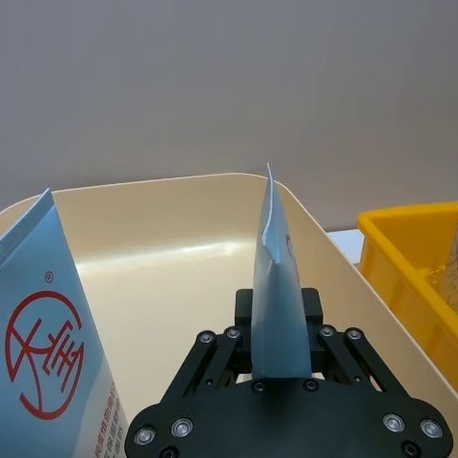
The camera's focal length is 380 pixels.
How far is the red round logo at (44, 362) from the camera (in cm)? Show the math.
Actual span ~ 3.7 cm
Endpoints: (44, 291), (44, 419)
Span in the image = 419 - 291 = 128 px
Depth = focal length * actual span / span in the image = 380 * 3.7 / 128 = 11.0 cm
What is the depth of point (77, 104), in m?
0.31
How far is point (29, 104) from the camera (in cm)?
30.1
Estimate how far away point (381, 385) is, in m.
0.14
